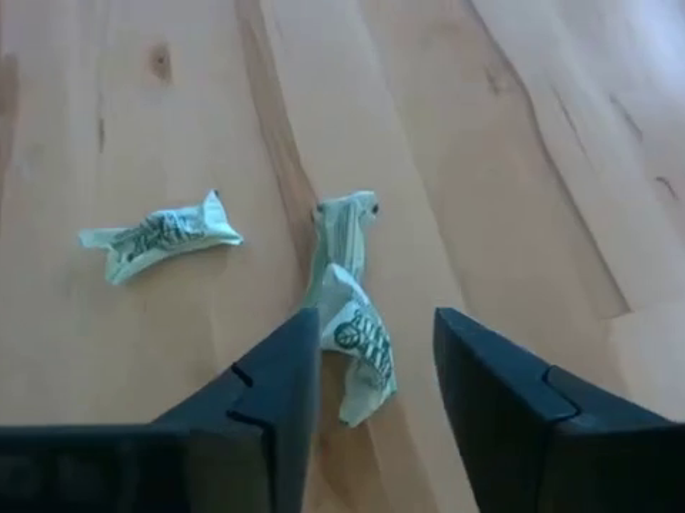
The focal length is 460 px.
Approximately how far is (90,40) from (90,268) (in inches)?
4.30

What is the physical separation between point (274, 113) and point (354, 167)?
42 mm

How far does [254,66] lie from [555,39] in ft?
0.445

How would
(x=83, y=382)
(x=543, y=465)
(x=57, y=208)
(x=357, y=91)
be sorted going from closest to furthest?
(x=543, y=465), (x=83, y=382), (x=57, y=208), (x=357, y=91)

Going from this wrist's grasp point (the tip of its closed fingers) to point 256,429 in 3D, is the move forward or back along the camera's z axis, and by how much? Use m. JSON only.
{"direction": "back", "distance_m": 0.051}

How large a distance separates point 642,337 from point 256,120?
167mm

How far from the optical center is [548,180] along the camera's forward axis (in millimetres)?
183

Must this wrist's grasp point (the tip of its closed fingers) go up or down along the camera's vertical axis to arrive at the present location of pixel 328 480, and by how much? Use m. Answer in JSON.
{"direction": "down", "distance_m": 0.052}

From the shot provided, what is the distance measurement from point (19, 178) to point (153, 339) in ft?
0.289

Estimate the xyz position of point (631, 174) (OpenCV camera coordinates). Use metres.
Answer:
(0.115, -0.033, 0.185)

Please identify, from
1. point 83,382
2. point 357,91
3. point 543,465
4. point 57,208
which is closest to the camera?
point 543,465

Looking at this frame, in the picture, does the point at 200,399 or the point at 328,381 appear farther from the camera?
the point at 328,381

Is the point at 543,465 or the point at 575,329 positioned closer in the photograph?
the point at 543,465

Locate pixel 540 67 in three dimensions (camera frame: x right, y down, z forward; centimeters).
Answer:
(8.7, -8.3, 20.3)

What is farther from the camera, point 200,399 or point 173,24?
point 173,24

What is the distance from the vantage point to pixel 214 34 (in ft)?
0.679

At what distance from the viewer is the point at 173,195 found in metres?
0.179

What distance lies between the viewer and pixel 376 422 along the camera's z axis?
15.2cm

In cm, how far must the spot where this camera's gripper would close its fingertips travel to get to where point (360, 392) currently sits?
4.2

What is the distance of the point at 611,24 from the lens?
0.696 feet

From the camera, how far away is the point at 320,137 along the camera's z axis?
189mm

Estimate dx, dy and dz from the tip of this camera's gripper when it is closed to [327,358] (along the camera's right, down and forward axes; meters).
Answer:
(-0.015, 0.016, 0.048)

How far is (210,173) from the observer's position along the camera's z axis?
18.3cm

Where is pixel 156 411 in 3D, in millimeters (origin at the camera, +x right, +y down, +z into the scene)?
(-61, 51, 152)

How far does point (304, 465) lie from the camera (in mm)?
89

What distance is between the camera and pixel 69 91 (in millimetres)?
195

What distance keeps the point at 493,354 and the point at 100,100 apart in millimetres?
190
